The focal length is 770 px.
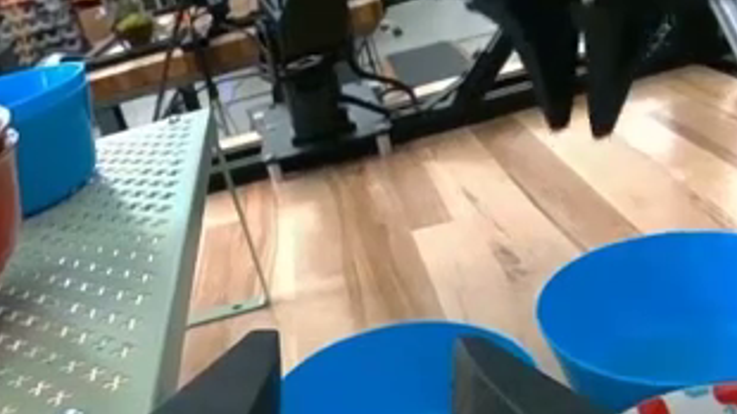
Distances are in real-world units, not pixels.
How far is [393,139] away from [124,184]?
41.6 centimetres

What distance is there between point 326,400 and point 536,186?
30.1 centimetres

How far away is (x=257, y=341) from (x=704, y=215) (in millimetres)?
461

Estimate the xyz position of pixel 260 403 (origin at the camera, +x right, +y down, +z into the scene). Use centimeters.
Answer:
(-1.2, 2.1, 8.2)

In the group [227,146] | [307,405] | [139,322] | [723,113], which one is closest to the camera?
[139,322]

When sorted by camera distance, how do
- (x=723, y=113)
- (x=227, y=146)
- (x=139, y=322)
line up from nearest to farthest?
(x=139, y=322), (x=723, y=113), (x=227, y=146)

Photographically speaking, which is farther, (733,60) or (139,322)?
(733,60)

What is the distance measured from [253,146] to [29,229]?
0.454 m

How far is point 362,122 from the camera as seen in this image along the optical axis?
0.773 metres

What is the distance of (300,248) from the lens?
0.602 metres

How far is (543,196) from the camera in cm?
58.2

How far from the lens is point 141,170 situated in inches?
15.82

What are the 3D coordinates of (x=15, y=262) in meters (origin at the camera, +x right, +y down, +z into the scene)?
(-0.151, 0.024, 0.316)

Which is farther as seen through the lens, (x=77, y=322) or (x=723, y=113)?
(x=723, y=113)

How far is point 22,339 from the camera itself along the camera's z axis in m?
0.246

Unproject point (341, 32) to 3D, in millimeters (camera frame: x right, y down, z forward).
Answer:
(-27, -157, 702)

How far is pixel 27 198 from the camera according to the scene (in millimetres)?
368

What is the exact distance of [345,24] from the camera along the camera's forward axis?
2.300 feet

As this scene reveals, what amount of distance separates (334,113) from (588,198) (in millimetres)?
290

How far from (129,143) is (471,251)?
236mm

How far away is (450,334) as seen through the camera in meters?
0.361

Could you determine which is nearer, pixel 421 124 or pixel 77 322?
pixel 77 322

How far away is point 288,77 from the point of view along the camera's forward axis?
2.434 ft
